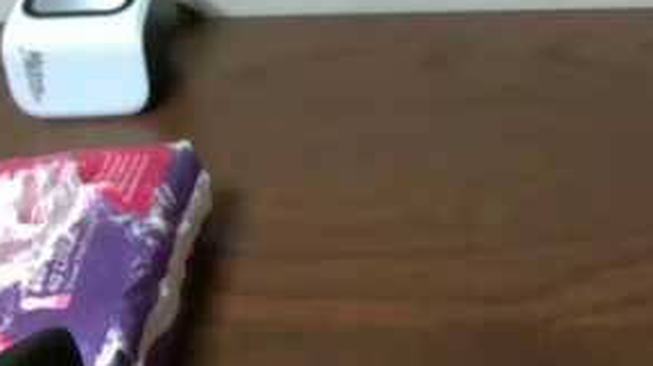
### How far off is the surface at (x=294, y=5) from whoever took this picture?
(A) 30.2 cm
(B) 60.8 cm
(B)

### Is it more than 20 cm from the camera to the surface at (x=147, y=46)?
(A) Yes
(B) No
(A)

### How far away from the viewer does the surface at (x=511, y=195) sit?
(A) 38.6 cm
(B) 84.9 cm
(A)

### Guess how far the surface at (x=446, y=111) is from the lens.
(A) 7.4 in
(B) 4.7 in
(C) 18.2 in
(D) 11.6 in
(C)

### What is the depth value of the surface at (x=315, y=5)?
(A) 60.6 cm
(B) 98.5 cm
(A)

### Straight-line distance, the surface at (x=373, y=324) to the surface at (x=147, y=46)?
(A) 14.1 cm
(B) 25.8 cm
(B)

